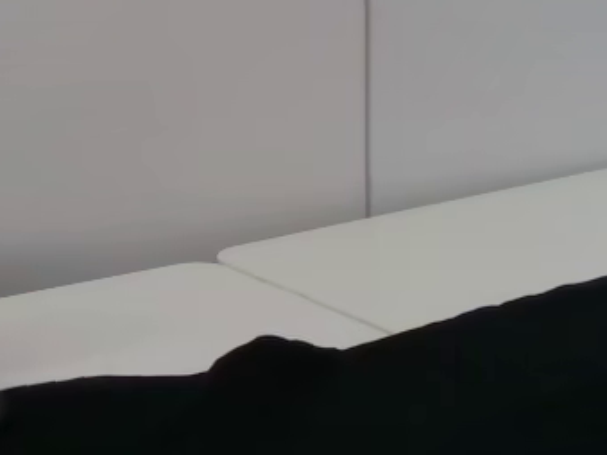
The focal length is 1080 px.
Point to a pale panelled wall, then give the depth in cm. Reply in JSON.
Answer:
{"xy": [165, 9], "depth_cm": 83.1}

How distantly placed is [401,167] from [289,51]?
0.163 m

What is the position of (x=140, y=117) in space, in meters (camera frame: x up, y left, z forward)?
(0.086, 0.127, 0.838)

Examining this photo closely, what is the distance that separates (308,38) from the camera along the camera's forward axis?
906 millimetres

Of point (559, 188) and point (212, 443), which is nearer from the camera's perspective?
point (212, 443)

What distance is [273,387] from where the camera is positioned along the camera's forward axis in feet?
1.857

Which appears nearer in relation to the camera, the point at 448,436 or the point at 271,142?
the point at 448,436

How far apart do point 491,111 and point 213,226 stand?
0.996 feet

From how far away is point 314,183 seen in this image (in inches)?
36.98

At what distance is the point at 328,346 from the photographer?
0.640m

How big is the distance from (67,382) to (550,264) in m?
0.386

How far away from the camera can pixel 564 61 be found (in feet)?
3.506

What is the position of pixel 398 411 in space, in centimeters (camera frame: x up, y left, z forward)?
(-9.1, -4.7, 54.6)

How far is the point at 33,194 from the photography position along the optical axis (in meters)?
0.804

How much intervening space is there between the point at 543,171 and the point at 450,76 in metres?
0.156

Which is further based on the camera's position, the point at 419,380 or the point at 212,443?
the point at 419,380

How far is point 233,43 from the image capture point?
86.9 centimetres

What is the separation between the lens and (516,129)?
105.4 centimetres
